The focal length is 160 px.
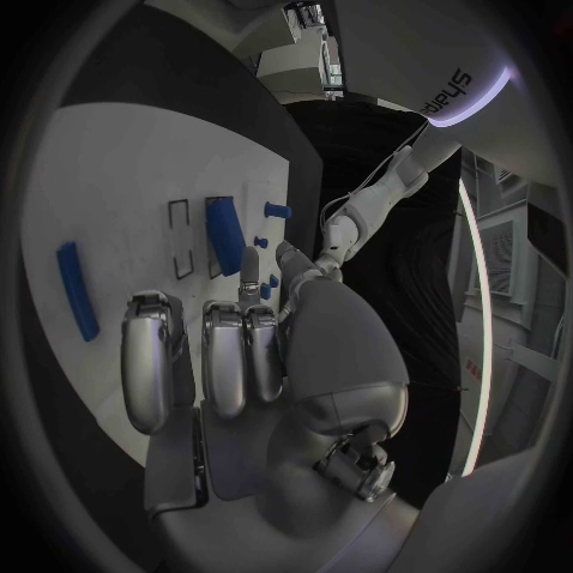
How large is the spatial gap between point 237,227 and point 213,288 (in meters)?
0.07

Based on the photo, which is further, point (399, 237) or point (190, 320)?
point (399, 237)

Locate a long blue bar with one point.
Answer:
(77,288)

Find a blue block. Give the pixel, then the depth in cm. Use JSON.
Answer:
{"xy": [222, 234], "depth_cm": 14.0}

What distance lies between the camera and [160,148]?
0.09 metres

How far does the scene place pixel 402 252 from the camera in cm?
95.1

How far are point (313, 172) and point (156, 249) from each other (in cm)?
53.6

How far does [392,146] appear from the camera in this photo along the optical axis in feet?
3.03

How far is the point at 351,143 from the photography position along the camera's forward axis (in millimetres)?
1034

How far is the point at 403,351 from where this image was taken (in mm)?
836

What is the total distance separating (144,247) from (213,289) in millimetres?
98

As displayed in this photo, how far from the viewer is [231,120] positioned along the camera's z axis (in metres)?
0.14

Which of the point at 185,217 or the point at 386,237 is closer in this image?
the point at 185,217

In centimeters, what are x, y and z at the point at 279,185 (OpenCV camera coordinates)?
(-1.2, -15.7, 28.7)

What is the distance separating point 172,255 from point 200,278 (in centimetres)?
5.2

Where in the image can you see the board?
[107, 179]

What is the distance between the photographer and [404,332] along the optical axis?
2.795ft

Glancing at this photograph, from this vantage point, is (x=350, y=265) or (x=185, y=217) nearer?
(x=185, y=217)

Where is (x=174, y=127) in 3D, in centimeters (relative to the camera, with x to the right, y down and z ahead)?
(-9.3, -10.6, 8.9)

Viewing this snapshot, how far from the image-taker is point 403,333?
2.798ft
